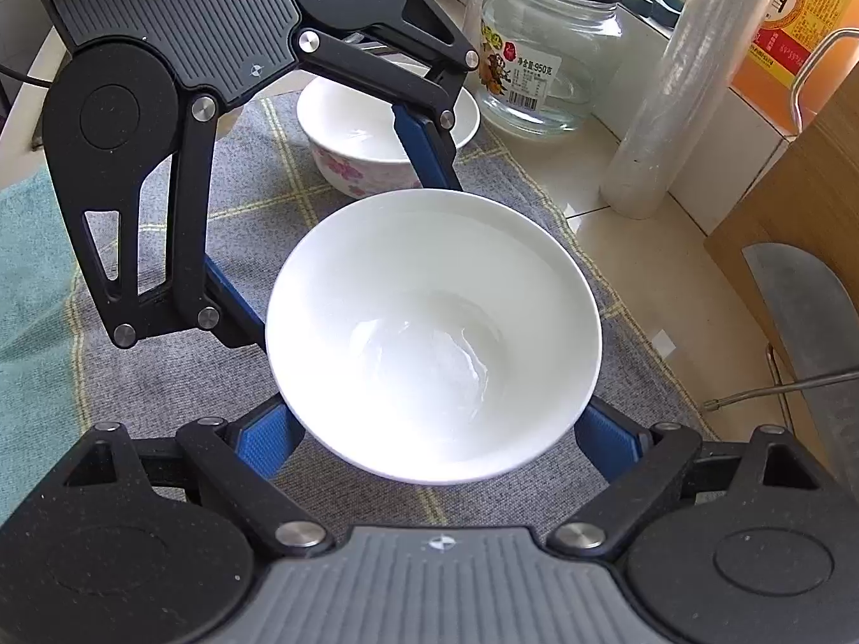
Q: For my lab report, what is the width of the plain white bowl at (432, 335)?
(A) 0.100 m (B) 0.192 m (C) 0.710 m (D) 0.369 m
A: (A)
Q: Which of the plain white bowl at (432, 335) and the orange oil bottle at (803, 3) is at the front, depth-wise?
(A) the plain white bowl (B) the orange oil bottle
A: (A)
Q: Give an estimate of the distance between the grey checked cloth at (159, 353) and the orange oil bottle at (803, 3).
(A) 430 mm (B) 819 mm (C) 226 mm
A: (A)
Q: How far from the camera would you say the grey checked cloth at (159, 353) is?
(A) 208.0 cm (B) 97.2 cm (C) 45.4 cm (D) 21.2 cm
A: (D)
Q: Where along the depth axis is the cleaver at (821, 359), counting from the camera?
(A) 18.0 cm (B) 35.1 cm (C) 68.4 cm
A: (A)
